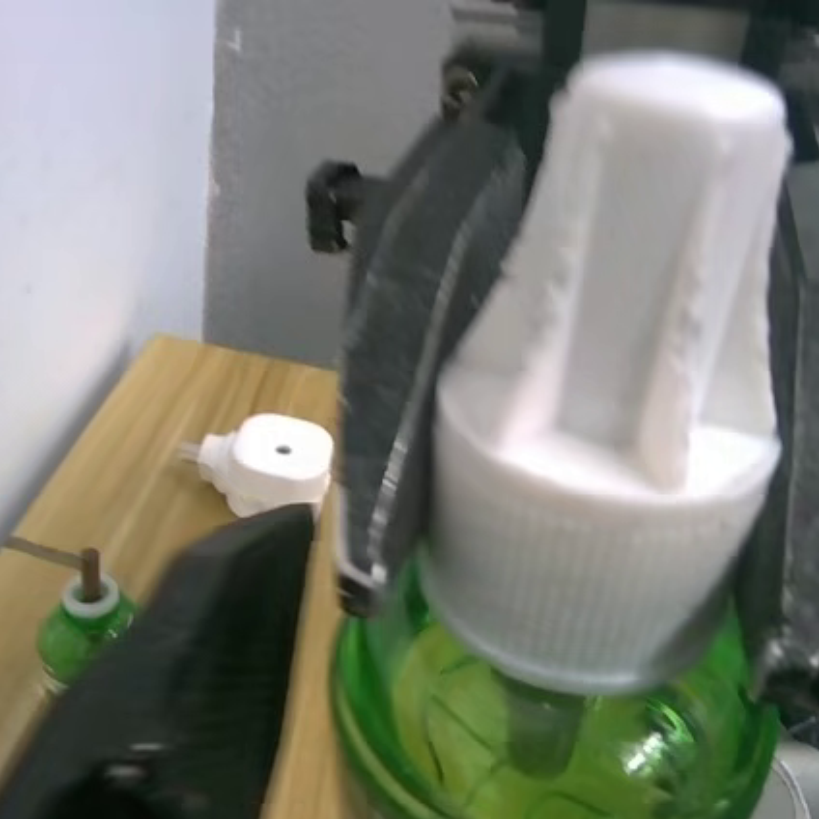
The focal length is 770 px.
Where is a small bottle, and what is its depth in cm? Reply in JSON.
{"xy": [76, 628], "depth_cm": 31.5}
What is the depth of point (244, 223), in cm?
71.0
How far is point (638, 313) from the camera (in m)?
0.06
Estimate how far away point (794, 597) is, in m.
0.06
